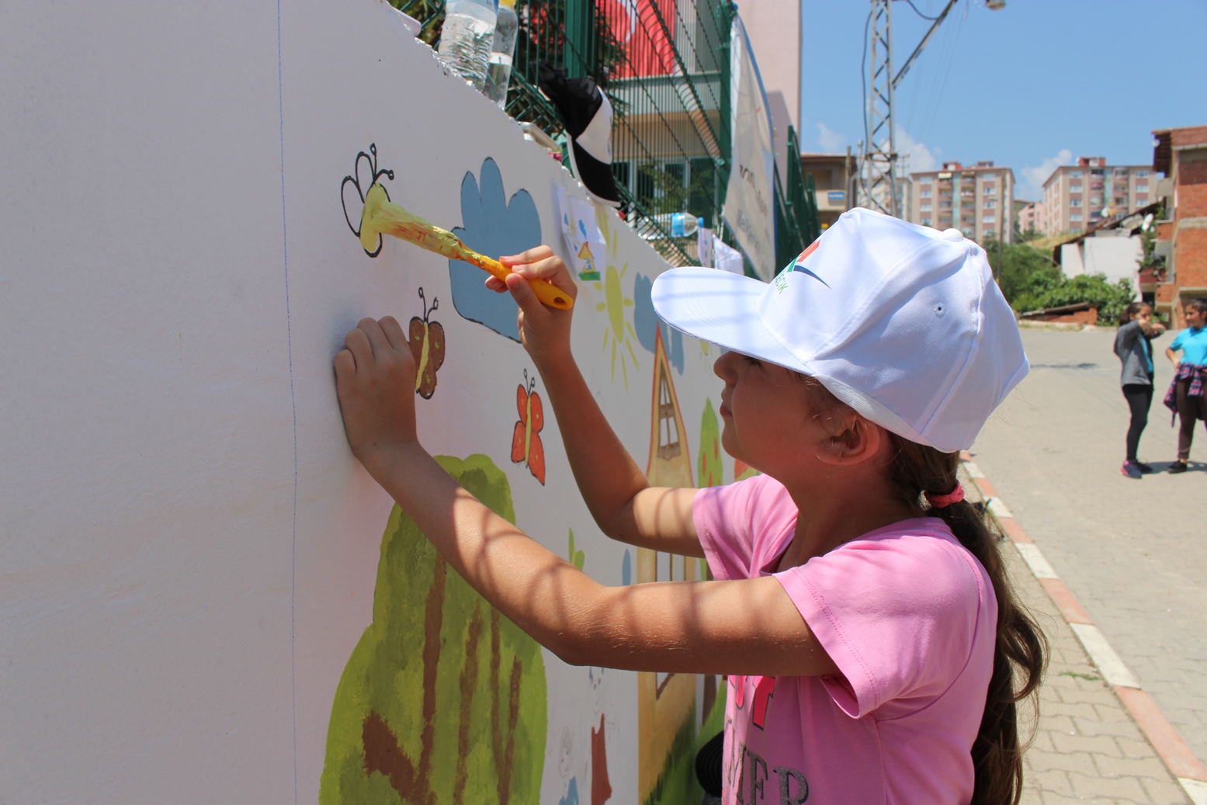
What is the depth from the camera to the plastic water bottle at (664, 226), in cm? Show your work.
Opposite edges: (636, 228), (701, 223)
Physical size parallel to the image plane: about 30.8 cm
Apparent size = sqrt((701 - 636)^2 + (228 - 223)^2) = 65 px
Focal length: about 830 px
Distance from the camera = focal length * physical size / apparent size = 830 * 30.8 / 65 = 393.3 cm
